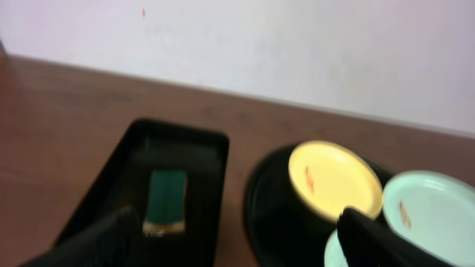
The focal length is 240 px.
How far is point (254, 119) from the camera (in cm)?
59.1
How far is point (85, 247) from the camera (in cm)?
6.5
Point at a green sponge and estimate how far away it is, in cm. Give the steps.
Position in the image: (164, 222)
Edges: (163, 233), (165, 170)
Size in the image = √((165 − 163)² + (233 − 170)²) = 63 px
Real size ≈ 9.6 cm
Depth = focal length × real size / size in the image = 240 × 9.6 / 63 = 36.6 cm
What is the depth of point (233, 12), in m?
0.535
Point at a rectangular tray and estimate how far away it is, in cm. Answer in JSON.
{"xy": [159, 145], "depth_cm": 46.7}
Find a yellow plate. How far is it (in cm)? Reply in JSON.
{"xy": [335, 181], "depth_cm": 47.7}
